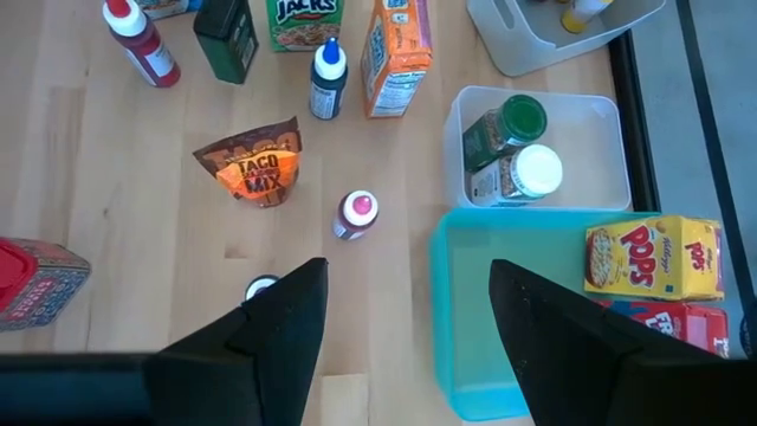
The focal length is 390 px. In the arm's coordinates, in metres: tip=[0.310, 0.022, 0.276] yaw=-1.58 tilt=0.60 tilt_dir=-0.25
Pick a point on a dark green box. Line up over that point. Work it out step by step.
Dark green box: at (225, 30)
Where the gripper would land: (341, 289)
Offset right in the image ≈ -0.113 m
Offset up in the image ≈ 0.221 m
Image right, in the arm's axes = (cos(yaw), sin(yaw)) = (cos(-1.58), sin(-1.58)) = (-0.009, -1.000)
Image up, in the arm's axes = (-sin(yaw), cos(yaw)) = (1.000, -0.009)
Move = offset right * image right + offset up * image up = -0.113 * (-0.009, -1.000) + 0.221 * (1.000, -0.009) = (0.222, 0.111) m
Goal = tip + move = (0.310, 0.022) + (0.222, 0.111) = (0.532, 0.133) m
Distance to move = sqrt(0.222^2 + 0.111^2) = 0.248 m
Lined up to begin with (within 0.02 m)? 0.248 >= 0.02, so no
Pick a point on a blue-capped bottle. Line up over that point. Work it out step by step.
Blue-capped bottle: at (329, 60)
Where the gripper would land: (341, 289)
Offset right in the image ≈ -0.022 m
Offset up in the image ≈ 0.190 m
Image right, in the arm's axes = (cos(yaw), sin(yaw)) = (cos(-1.58), sin(-1.58)) = (-0.009, -1.000)
Image up, in the arm's axes = (-sin(yaw), cos(yaw)) = (1.000, -0.009)
Move = offset right * image right + offset up * image up = -0.022 * (-0.009, -1.000) + 0.190 * (1.000, -0.009) = (0.190, 0.020) m
Goal = tip + move = (0.310, 0.022) + (0.190, 0.020) = (0.500, 0.042) m
Distance to move = sqrt(0.190^2 + 0.020^2) = 0.191 m
Lined up to begin with (within 0.02 m)? 0.191 >= 0.02, so no
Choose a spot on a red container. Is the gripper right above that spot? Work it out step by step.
Red container: at (43, 271)
Where the gripper would land: (341, 289)
Offset right in the image ≈ -0.231 m
Offset up in the image ≈ 0.010 m
Image right, in the arm's axes = (cos(yaw), sin(yaw)) = (cos(-1.58), sin(-1.58)) = (-0.009, -1.000)
Image up, in the arm's axes = (-sin(yaw), cos(yaw)) = (1.000, -0.009)
Move = offset right * image right + offset up * image up = -0.231 * (-0.009, -1.000) + 0.010 * (1.000, -0.009) = (0.012, 0.231) m
Goal = tip + move = (0.310, 0.022) + (0.012, 0.231) = (0.322, 0.253) m
Distance to move = sqrt(0.012^2 + 0.231^2) = 0.231 m
Lined up (within 0.02 m)? 0.231 >= 0.02, so no
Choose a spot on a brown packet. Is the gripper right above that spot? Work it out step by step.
Brown packet: at (251, 160)
Where the gripper would land: (341, 289)
Offset right in the image ≈ -0.082 m
Offset up in the image ≈ 0.101 m
Image right, in the arm's axes = (cos(yaw), sin(yaw)) = (cos(-1.58), sin(-1.58)) = (-0.009, -1.000)
Image up, in the arm's axes = (-sin(yaw), cos(yaw)) = (1.000, -0.009)
Move = offset right * image right + offset up * image up = -0.082 * (-0.009, -1.000) + 0.101 * (1.000, -0.009) = (0.102, 0.081) m
Goal = tip + move = (0.310, 0.022) + (0.102, 0.081) = (0.412, 0.103) m
Distance to move = sqrt(0.102^2 + 0.081^2) = 0.130 m
Lined up (within 0.02 m)? 0.130 >= 0.02, so no
